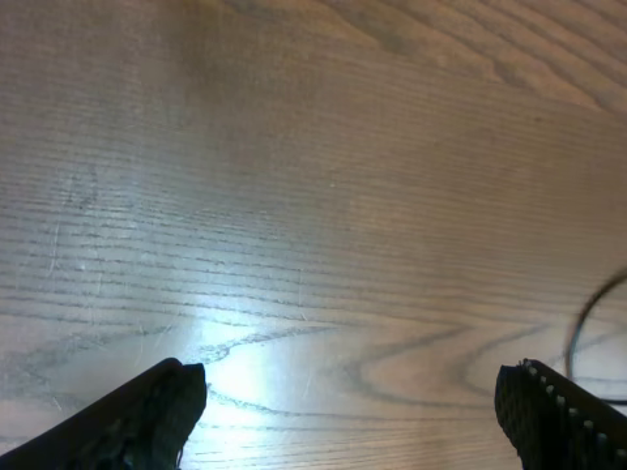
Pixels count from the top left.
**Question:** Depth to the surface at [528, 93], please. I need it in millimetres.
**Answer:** 275

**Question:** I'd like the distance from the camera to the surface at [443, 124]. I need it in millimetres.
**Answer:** 267

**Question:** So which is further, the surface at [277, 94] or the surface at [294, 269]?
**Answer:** surface at [294, 269]

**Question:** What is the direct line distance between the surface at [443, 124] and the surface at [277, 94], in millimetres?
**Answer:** 108

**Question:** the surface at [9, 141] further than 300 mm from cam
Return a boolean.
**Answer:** false

